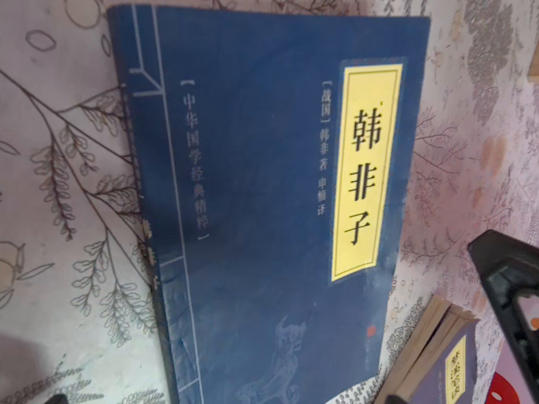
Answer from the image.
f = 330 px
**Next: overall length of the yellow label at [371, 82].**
Approx. 9.2 cm

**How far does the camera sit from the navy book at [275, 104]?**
Approx. 12.2 cm

